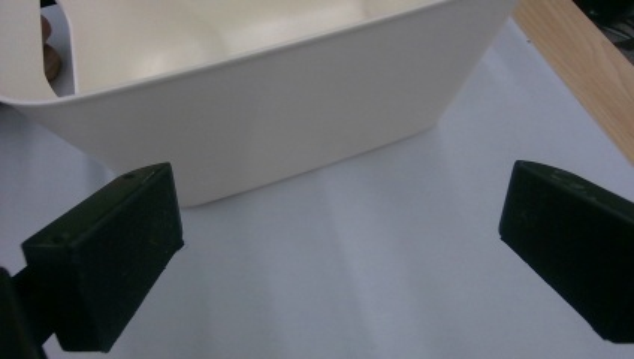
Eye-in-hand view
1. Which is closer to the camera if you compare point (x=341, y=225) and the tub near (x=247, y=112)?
the tub near (x=247, y=112)
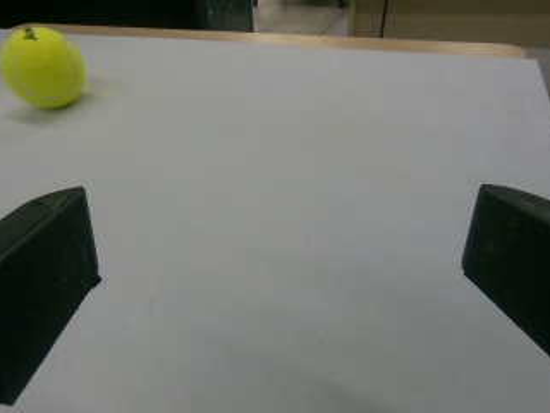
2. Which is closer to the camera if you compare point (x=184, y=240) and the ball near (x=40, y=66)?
point (x=184, y=240)
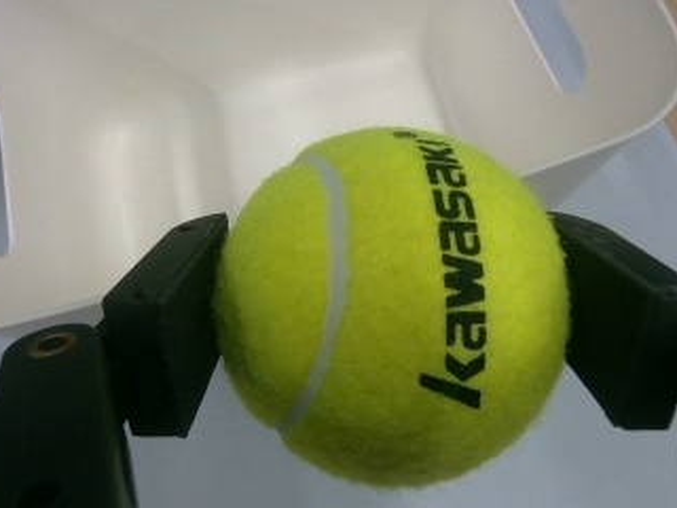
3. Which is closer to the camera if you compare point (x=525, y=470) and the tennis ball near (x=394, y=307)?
the tennis ball near (x=394, y=307)
